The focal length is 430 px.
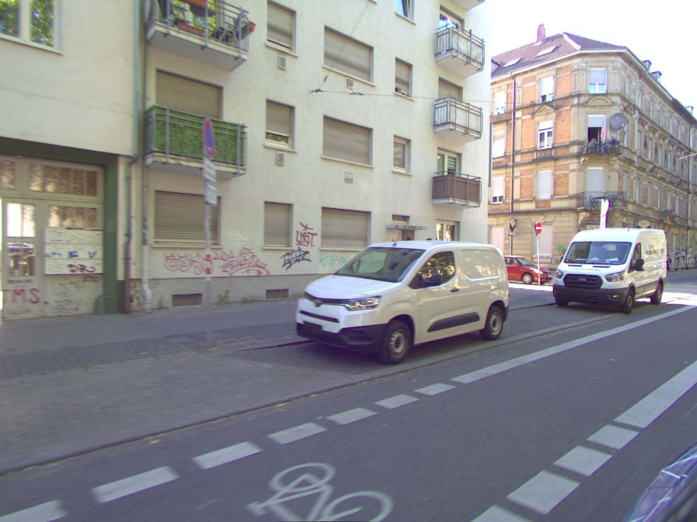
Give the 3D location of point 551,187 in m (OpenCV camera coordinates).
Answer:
(14.84, -5.23, 32.49)

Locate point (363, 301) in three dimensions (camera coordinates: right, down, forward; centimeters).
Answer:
(22, 55, 620)

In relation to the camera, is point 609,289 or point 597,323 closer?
point 597,323

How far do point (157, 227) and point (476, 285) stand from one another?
23.9 feet

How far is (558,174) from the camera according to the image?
31916 millimetres

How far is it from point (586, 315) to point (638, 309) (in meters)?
3.03

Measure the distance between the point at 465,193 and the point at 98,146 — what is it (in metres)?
12.8

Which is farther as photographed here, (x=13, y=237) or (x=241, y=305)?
(x=241, y=305)

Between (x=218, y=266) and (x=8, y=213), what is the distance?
4501 millimetres

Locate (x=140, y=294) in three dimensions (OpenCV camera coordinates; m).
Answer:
(-4.80, 0.75, 9.73)

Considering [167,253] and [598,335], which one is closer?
[598,335]

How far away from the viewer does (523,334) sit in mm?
8665

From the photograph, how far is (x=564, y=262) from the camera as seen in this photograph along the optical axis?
45.3ft

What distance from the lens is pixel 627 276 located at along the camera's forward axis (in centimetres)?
1258

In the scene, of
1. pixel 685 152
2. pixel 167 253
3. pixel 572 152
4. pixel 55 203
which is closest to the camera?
pixel 55 203

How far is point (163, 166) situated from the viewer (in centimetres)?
979

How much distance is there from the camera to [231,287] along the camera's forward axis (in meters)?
11.3

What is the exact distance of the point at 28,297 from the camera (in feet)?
28.2

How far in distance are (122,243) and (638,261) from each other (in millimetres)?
13766

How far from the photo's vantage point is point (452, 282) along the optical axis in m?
7.25

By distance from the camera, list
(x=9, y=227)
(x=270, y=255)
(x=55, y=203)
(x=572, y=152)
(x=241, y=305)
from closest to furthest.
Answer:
1. (x=9, y=227)
2. (x=55, y=203)
3. (x=241, y=305)
4. (x=270, y=255)
5. (x=572, y=152)

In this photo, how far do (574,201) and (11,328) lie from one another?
3259 centimetres

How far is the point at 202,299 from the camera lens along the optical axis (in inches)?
424
